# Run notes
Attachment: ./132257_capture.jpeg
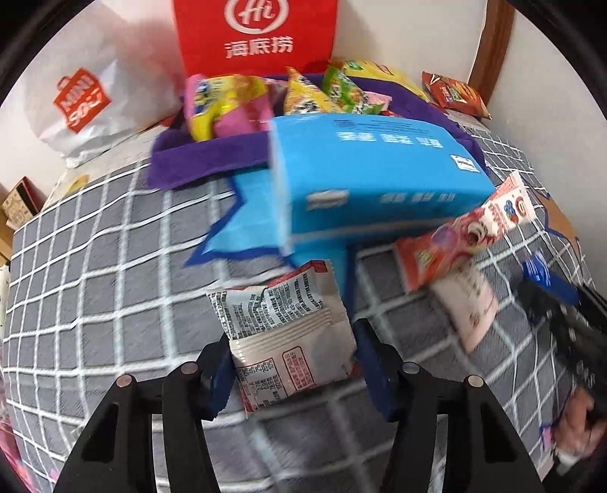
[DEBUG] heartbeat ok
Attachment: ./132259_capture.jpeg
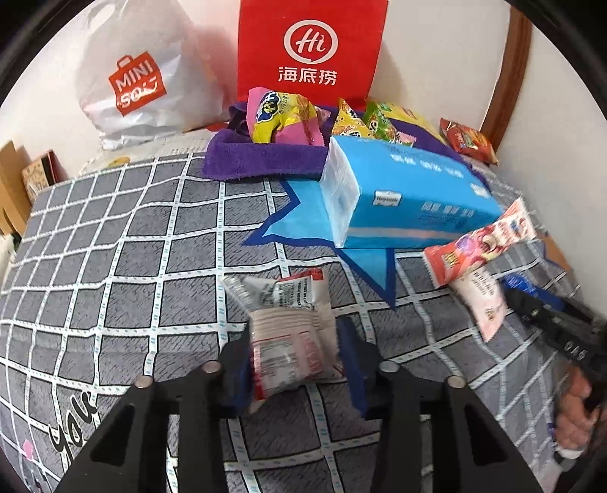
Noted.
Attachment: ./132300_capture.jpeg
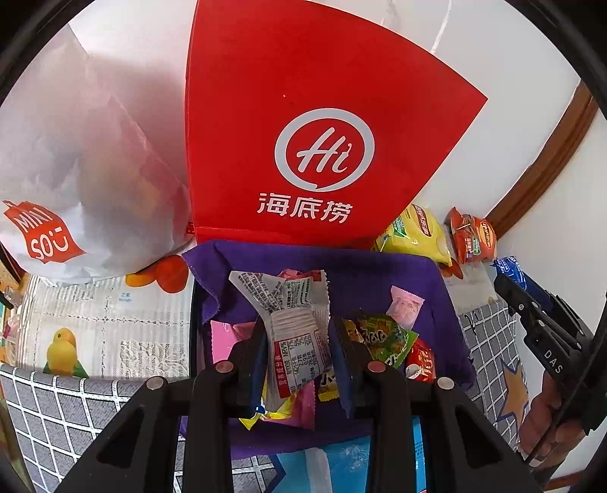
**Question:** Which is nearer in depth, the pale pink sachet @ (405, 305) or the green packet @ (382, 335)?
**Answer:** the green packet

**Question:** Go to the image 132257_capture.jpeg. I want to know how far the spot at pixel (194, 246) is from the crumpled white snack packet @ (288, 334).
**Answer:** around 0.095 m

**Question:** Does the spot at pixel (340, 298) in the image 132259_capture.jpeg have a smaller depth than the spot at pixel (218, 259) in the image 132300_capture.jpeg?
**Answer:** yes

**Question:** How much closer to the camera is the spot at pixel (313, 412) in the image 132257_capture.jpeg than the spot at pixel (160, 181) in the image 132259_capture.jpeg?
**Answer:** 0.097 m

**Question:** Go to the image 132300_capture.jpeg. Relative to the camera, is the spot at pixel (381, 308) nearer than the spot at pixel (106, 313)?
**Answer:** no

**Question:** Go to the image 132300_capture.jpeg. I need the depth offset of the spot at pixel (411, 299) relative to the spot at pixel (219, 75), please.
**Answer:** around 0.179 m

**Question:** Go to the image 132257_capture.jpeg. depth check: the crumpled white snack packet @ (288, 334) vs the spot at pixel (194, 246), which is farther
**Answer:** the spot at pixel (194, 246)

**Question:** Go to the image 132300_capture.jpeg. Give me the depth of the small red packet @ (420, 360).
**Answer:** around 0.230 m

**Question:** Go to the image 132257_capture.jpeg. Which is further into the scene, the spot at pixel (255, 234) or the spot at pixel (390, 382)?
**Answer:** the spot at pixel (255, 234)

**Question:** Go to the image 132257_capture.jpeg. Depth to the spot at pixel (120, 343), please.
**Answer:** around 0.113 m

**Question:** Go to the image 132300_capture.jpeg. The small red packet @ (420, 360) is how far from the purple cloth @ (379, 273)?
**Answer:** around 0.129 m

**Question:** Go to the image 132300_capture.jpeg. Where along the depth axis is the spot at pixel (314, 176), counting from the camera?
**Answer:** around 0.194 m

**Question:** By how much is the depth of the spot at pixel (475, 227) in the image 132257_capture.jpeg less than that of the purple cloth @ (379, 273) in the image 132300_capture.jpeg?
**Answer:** 0.190 m

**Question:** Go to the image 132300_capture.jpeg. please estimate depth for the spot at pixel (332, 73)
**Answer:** around 0.114 m

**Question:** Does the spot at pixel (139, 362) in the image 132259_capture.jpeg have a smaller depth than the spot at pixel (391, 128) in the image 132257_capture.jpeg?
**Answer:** yes

